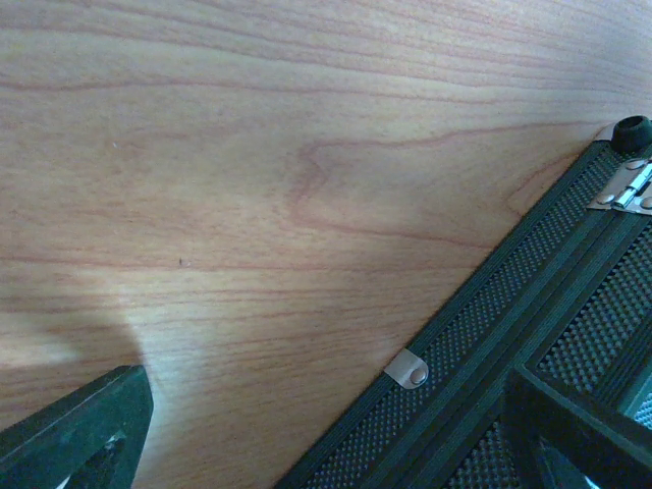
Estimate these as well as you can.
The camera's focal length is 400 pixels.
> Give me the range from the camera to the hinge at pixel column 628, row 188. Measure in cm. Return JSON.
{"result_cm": 14.0}
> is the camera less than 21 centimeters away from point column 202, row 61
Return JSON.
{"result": true}
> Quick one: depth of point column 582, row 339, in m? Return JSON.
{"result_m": 0.112}
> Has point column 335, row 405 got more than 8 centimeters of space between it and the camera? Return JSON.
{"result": true}
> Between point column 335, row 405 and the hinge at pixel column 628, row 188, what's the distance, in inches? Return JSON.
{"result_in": 5.0}
